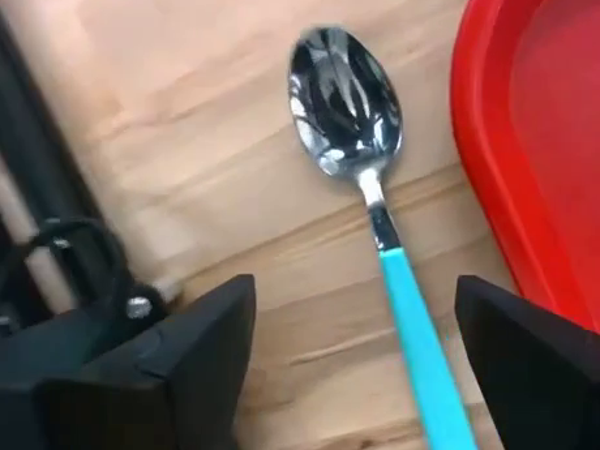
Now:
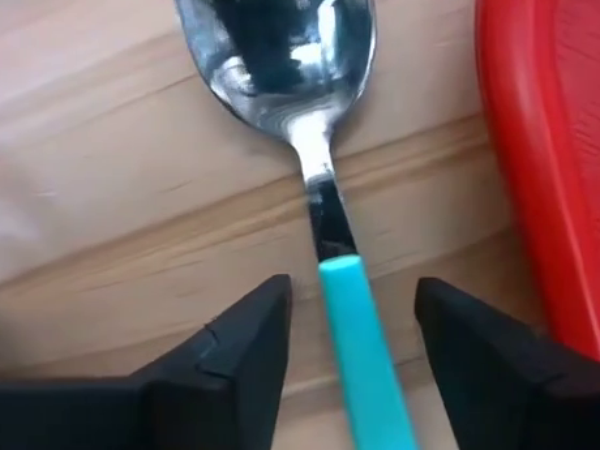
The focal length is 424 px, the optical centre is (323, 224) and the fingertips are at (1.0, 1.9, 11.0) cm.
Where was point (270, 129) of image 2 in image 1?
[346, 177]
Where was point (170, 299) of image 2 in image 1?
[291, 280]
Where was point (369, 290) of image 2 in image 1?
[411, 270]
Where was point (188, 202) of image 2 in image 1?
[300, 222]
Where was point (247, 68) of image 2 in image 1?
[331, 142]
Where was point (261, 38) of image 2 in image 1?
[337, 129]
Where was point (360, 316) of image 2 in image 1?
[407, 287]
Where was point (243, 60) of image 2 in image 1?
[328, 138]
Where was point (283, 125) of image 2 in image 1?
[353, 175]
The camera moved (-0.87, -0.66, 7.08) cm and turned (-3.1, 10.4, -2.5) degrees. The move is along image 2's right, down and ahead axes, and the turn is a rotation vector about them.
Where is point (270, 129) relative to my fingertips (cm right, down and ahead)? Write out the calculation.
Same point in image 1: (346, 177)
Lens distortion: small
Corrected for the turn = (346, 177) rotated by (3.1, -10.4, 2.5) degrees = (271, 153)
Disparity in y = 153 - 129 = 24 px
Pixels from centre = 153 - 224 = -71 px
Depth = (focal length * move down - pixels from centre * move ahead) / disparity = (424 * (-0.66) - (-71) * 7.08) / 24 = (-279.84 - (-502.68)) / 24 = 222.84 / 24 = 9.3 cm
Right of the camera = (x - centre x) * depth / focal length = (270 - 323) * 9.3 / 424 = -1.2 cm
Down from the camera = (y - centre y) * depth / focal length = (129 - 224) * 9.3 / 424 = -2.1 cm
From the fingertips = (right, down, depth) - fingertips = (-1.2, -2.1, 9.3) - (1.0, 1.9, 11.0) = (-2.2, -4.0, -1.7) cm
Between the fingers? no
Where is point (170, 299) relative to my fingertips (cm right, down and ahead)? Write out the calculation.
Same point in image 1: (291, 280)
Lens distortion: small
Corrected for the turn = (291, 280) rotated by (3.1, -10.4, 2.5) degrees = (210, 255)
Disparity in y = 255 - 299 = -44 px
Pixels from centre = 255 - 224 = 31 px
Depth = (focal length * move down - pixels from centre * move ahead) / disparity = (424 * (-0.66) - 31 * 7.08) / (-44) = (-279.84 - 219.48) / (-44) = -499.32 / (-44) = 11.3 cm
Right of the camera = (x - centre x) * depth / focal length = (170 - 323) * 11.3 / 424 = -4.1 cm
Down from the camera = (y - centre y) * depth / focal length = (299 - 224) * 11.3 / 424 = 2.0 cm
From the fingertips = (right, down, depth) - fingertips = (-4.1, 2.0, 11.3) - (1.0, 1.9, 11.0) = (-5.1, 0.1, 0.3) cm
Between the fingers? no
